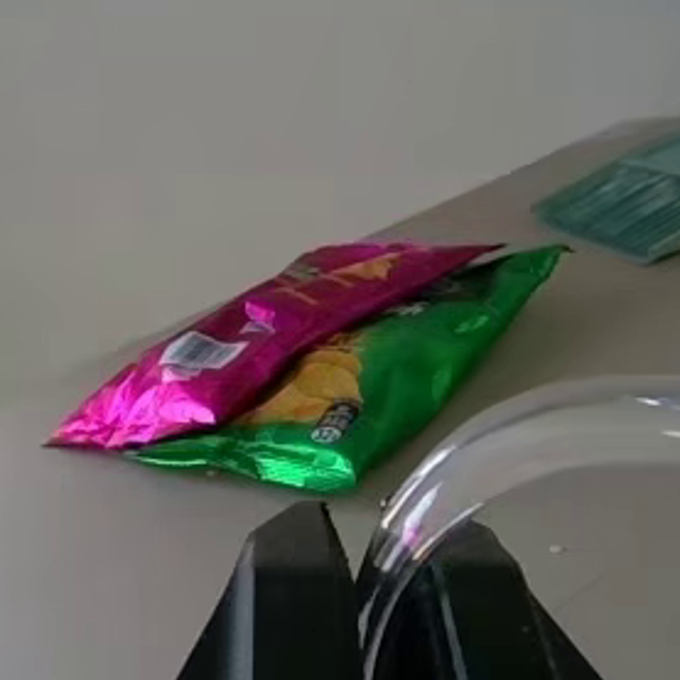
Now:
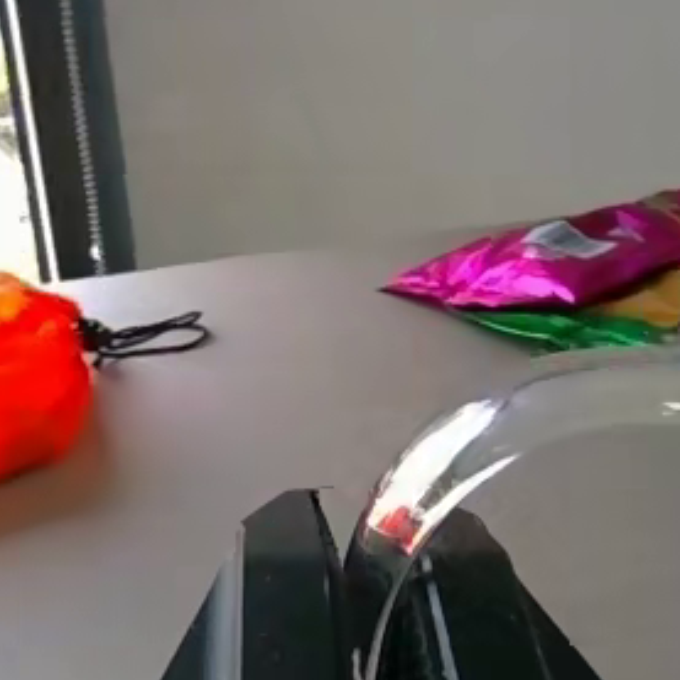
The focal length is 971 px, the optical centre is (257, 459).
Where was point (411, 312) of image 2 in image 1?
[77, 466]
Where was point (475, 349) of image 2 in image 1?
[144, 494]
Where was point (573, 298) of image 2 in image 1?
[213, 417]
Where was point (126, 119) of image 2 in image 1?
out of view
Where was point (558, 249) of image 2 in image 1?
[192, 365]
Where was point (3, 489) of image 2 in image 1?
out of view
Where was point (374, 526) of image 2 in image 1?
on the gripper
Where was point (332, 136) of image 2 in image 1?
out of view
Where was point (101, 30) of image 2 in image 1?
out of view
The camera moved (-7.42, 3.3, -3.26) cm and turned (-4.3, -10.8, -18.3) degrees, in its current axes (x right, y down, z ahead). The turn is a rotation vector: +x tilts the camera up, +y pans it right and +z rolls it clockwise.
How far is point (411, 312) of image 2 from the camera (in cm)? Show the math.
In image 1: (77, 466)
Lens distortion: small
With the camera's turn undone = (77, 466) rotated by (4.3, 10.8, 18.3) degrees = (277, 367)
Shift in x = 277 - 411 = -134 px
Pixels from centre = 277 - 257 = 20 px
Depth = (focal length × move right - pixels from centre × move ahead) / shift = (971 × (-7.42) - 20 × (-3.26)) / (-134) = (-7204.82 - (-65.2)) / (-134) = -7139.62 / (-134) = 53.3 cm
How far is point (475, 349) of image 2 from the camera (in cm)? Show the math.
In image 1: (144, 494)
Lens distortion: small
With the camera's turn undone = (144, 494) rotated by (4.3, 10.8, 18.3) degrees = (331, 414)
Shift in x = 331 - 475 = -144 px
Pixels from centre = 331 - 257 = 74 px
Depth = (focal length × move right - pixels from centre × move ahead) / shift = (971 × (-7.42) - 74 × (-3.26)) / (-144) = (-7204.82 - (-241.24)) / (-144) = -6963.58 / (-144) = 48.4 cm
